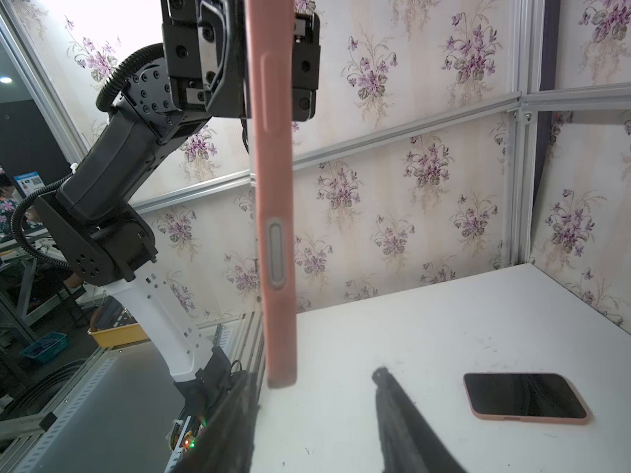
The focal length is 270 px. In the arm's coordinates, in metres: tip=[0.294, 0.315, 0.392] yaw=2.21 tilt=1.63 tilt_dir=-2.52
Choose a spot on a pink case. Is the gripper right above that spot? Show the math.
Pink case: at (267, 76)
Where the gripper would land: (312, 386)
Offset right in the image ~ 0.010 m (as if seen from straight overhead; perspective puts the point's pixel left of the landing spot)
Offset up in the image ~ 0.011 m
Image right, in the arm's axes = (cos(yaw), sin(yaw)) = (cos(2.21), sin(2.21)) = (-0.597, 0.803)
Image up, in the arm's axes = (-sin(yaw), cos(yaw)) = (-0.803, -0.597)
Move = offset right * image right + offset up * image up = 0.010 * (-0.597, 0.803) + 0.011 * (-0.803, -0.597) = (-0.015, 0.001) m
New position = tip + move = (0.294, 0.315) + (-0.015, 0.001) = (0.279, 0.316) m
Distance to move = sqrt((-0.015)**2 + 0.001**2) = 0.015 m
Lined up (within 0.02 m)? 0.015 < 0.02, so yes
